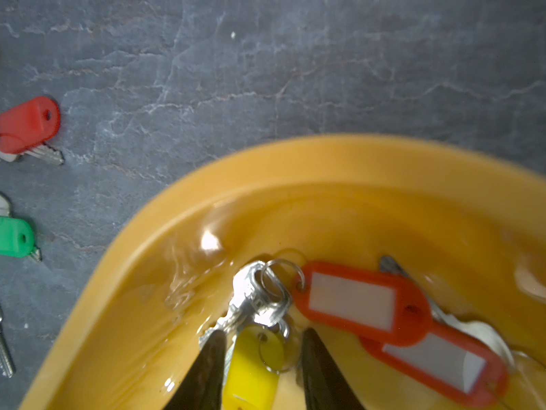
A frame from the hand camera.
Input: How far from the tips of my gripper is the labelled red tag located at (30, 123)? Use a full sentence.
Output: Measured at the fingertips, my distance to the labelled red tag located at (30, 123) is 6.4 in.
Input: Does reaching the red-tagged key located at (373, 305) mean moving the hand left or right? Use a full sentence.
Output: With the gripper as reference, the red-tagged key located at (373, 305) sits to the right.
